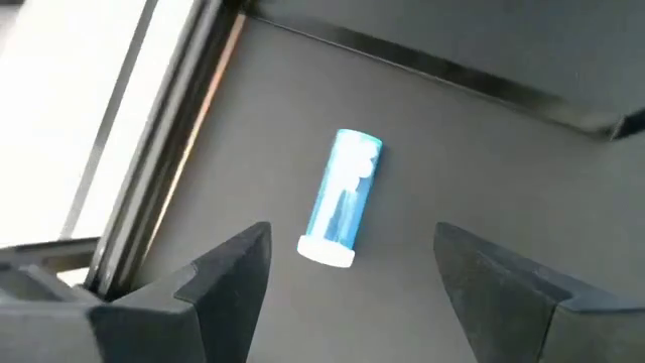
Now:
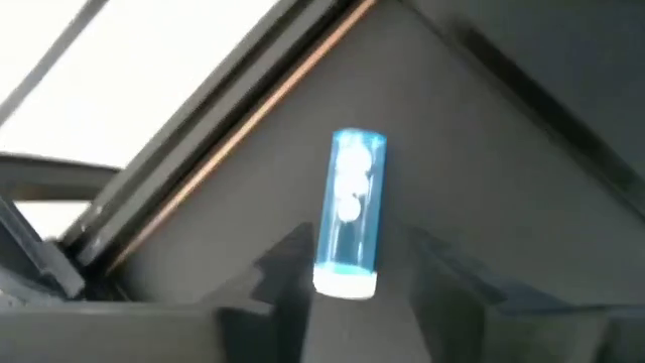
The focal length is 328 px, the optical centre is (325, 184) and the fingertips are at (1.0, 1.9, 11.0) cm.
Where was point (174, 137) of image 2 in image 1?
[140, 162]
